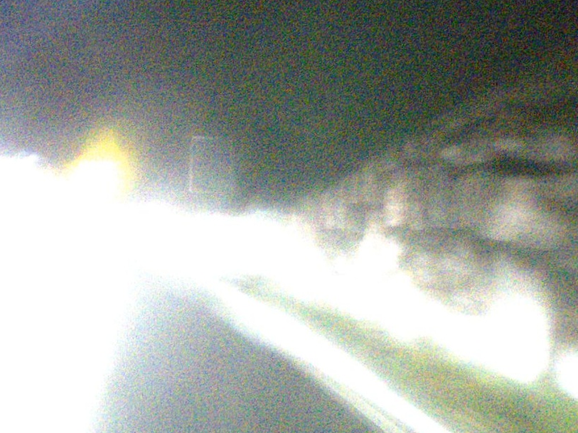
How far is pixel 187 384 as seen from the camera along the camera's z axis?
10.1 metres

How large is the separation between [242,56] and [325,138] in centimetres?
2736

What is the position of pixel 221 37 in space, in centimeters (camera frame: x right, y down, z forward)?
(-342, -871, 5832)

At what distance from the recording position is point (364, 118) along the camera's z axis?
96.8 ft

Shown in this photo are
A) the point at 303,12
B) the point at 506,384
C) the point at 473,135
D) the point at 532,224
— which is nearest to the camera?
the point at 506,384

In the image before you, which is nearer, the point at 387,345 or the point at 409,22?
the point at 387,345

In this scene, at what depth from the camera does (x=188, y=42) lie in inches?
2694

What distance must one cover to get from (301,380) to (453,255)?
2236 mm

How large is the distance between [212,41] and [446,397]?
52.0 metres

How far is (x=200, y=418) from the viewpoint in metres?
8.44

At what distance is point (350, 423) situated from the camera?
856cm

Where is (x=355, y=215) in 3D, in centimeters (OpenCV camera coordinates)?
(90, -2, 1592)

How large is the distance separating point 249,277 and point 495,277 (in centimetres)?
1280

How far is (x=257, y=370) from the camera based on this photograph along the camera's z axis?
11.1 m

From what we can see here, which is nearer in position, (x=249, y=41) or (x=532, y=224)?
(x=532, y=224)

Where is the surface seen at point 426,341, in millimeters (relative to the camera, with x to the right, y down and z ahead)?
(1306, 1150, 11279)

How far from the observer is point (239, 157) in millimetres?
42880

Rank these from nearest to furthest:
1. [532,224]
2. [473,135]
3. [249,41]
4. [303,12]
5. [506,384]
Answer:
[506,384]
[532,224]
[473,135]
[303,12]
[249,41]

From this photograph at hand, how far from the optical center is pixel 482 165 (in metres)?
10.8

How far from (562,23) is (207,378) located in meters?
14.1

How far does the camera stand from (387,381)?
982 cm

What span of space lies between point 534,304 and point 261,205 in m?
23.5
